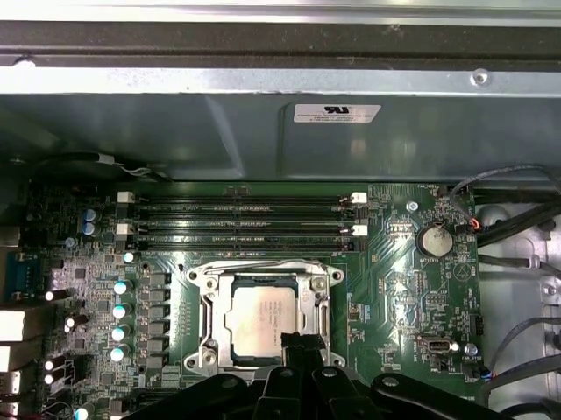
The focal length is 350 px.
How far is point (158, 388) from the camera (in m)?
0.218
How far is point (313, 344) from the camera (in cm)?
14.8
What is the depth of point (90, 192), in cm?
23.2
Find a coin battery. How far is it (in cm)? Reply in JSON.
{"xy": [434, 239], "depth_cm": 22.6}
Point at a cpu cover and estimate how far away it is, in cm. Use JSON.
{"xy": [209, 303], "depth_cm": 22.1}
